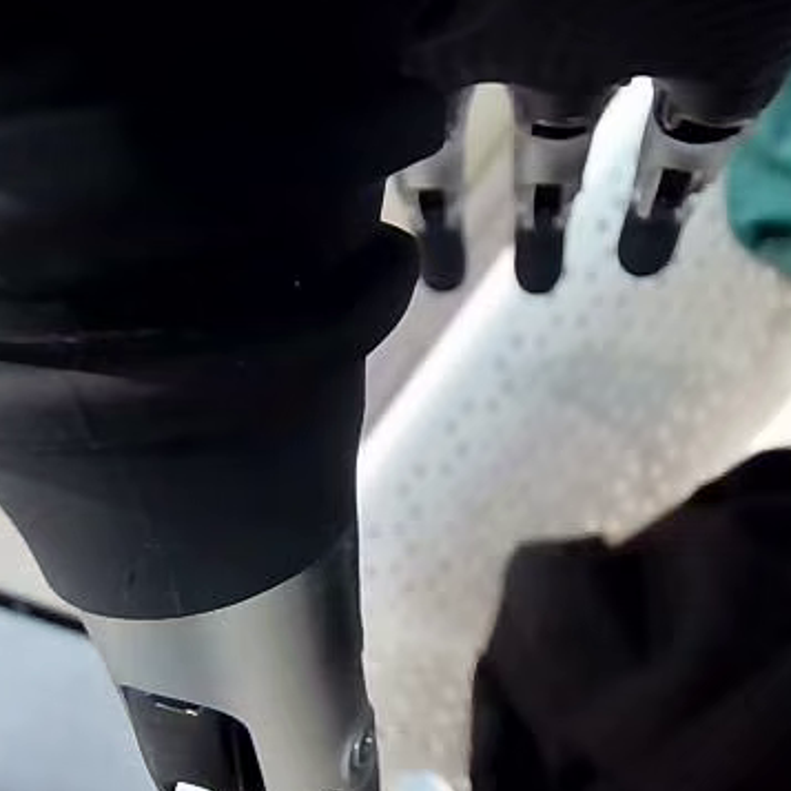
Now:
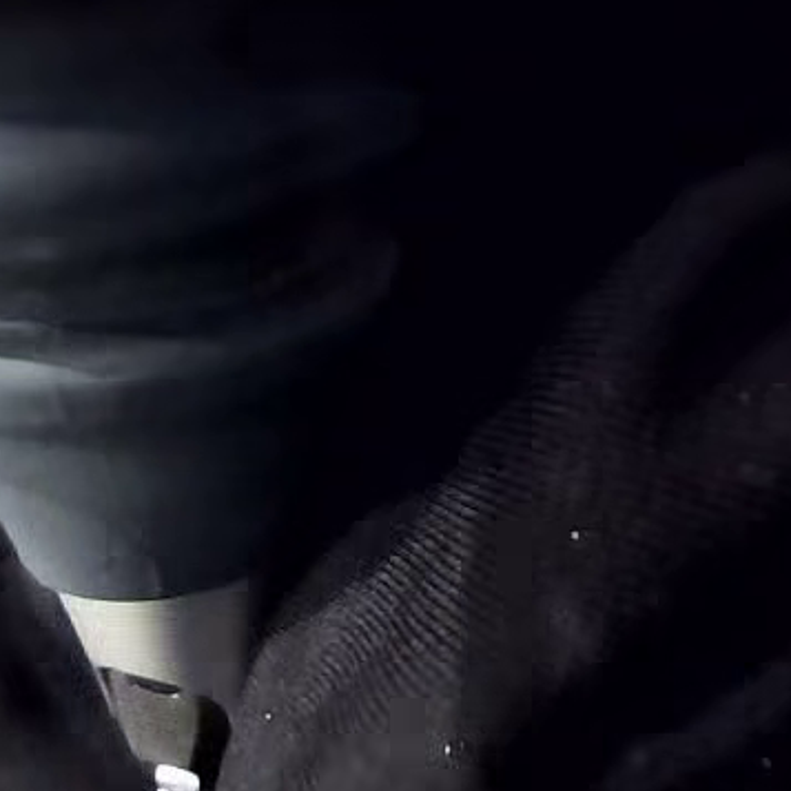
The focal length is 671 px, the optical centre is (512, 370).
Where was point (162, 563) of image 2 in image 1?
on the gripper
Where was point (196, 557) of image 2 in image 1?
on the gripper
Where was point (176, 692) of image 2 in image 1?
on the gripper
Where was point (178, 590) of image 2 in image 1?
on the gripper
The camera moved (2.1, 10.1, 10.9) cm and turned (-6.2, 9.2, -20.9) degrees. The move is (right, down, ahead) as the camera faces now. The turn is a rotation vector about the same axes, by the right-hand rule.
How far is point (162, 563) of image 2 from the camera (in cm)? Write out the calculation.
Same point in image 1: it moves with the camera, so can't triangulate
Depth ≈ 6.6 cm
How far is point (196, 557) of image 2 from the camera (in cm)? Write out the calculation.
Same point in image 1: it moves with the camera, so can't triangulate
Depth ≈ 6.7 cm
